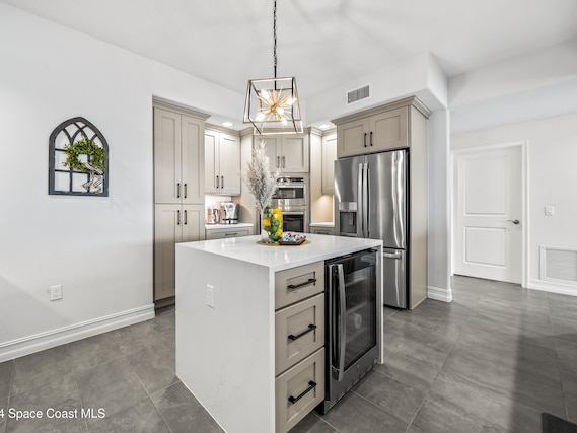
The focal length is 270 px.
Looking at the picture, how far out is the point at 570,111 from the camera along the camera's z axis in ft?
11.1

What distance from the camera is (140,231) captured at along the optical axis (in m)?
2.86

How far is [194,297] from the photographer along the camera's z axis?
5.42 feet

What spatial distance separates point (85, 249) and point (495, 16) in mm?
4127

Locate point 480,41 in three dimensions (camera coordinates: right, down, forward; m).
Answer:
(1.85, -1.69, 2.58)

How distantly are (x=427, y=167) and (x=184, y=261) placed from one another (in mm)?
3108

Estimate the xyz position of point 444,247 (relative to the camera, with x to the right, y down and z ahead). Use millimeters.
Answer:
(1935, 388, 3315)

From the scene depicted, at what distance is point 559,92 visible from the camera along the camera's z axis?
2846 mm

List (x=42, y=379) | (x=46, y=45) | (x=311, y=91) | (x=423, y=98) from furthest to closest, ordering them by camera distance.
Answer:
(x=311, y=91), (x=423, y=98), (x=46, y=45), (x=42, y=379)

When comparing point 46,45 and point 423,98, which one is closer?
point 46,45

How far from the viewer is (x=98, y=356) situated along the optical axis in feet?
7.11

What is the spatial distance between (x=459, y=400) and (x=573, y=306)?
106 inches

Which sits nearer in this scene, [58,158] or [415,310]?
[58,158]

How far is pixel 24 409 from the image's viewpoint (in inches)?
63.0

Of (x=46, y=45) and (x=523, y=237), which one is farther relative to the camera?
(x=523, y=237)

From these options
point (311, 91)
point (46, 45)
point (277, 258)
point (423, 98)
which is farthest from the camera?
point (311, 91)

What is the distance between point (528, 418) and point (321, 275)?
4.55ft

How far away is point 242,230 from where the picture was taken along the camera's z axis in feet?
13.1

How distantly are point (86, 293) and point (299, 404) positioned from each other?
7.39 ft

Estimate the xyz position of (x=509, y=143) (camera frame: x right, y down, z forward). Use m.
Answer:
(3.26, -1.08, 3.93)

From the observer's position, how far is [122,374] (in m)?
1.92

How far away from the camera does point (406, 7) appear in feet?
7.12

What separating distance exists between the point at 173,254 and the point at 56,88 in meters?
1.90
